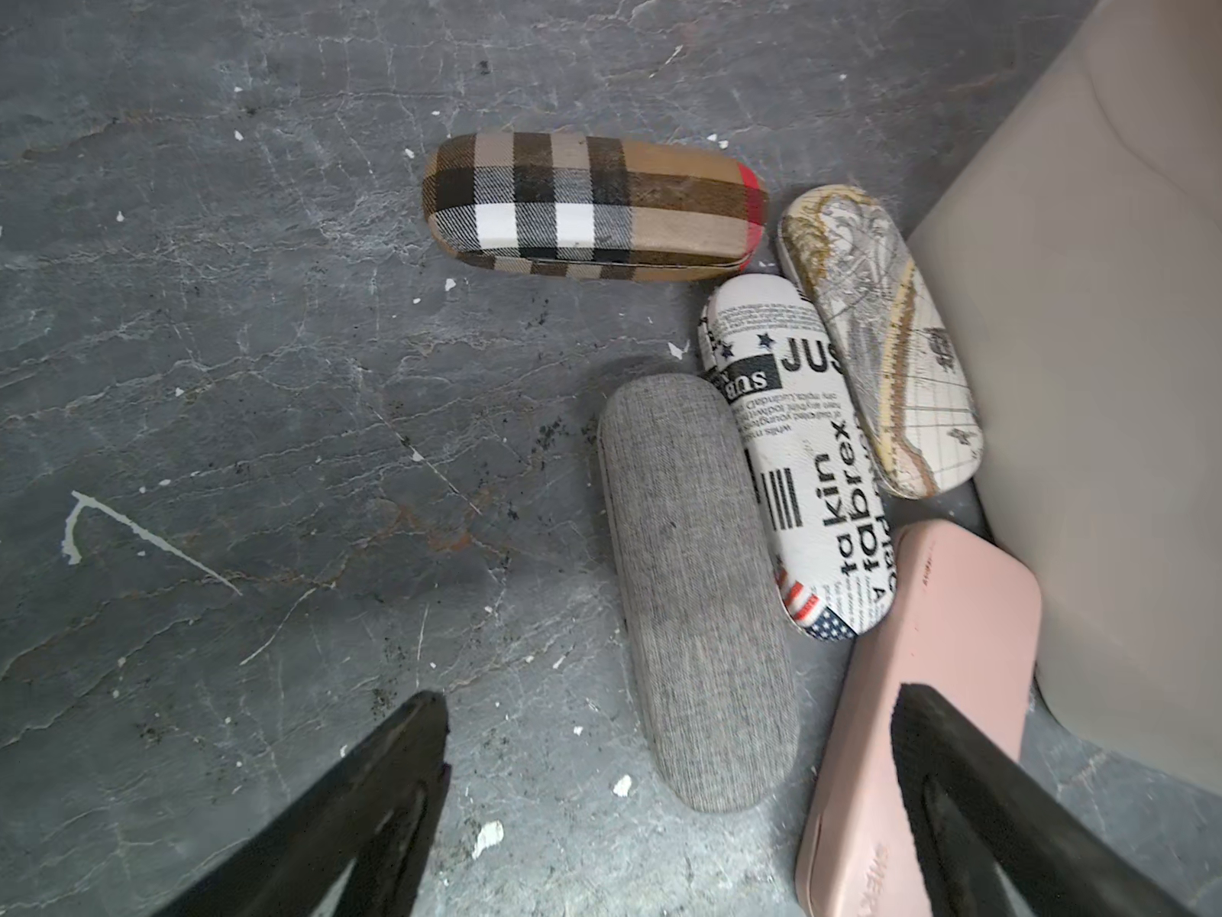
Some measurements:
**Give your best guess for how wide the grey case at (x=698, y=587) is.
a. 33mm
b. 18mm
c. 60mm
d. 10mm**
c

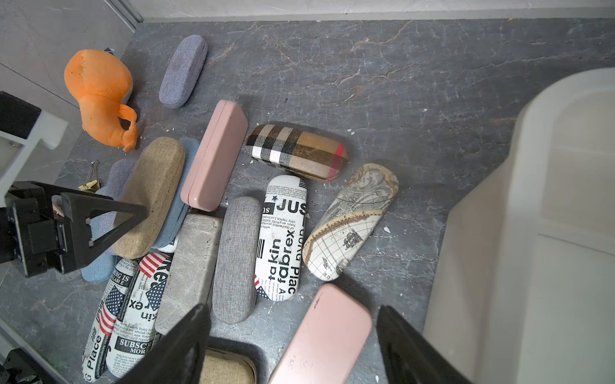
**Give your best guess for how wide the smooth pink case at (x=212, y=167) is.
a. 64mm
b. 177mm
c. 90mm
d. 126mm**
a

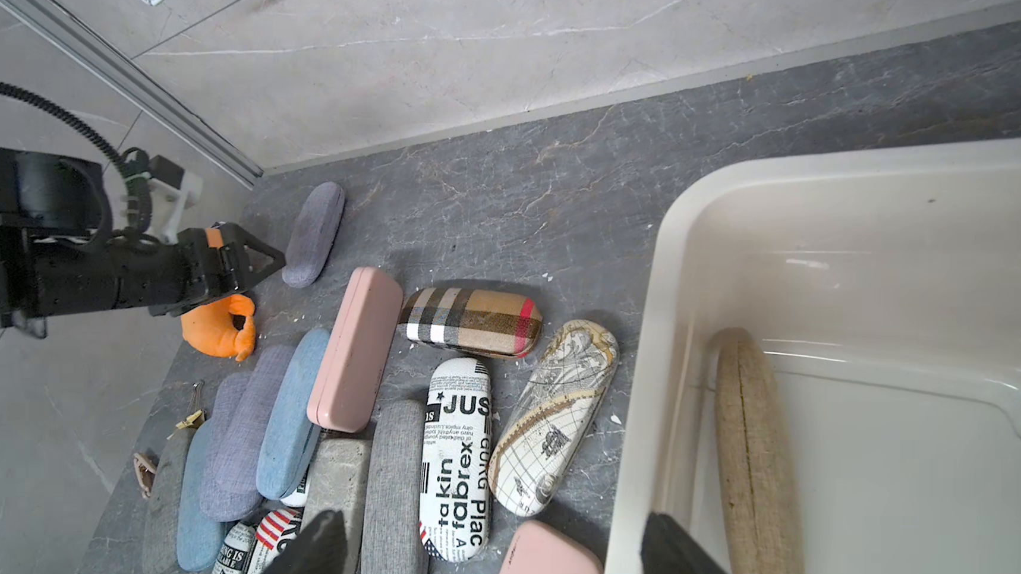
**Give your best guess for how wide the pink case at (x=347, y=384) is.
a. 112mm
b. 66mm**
b

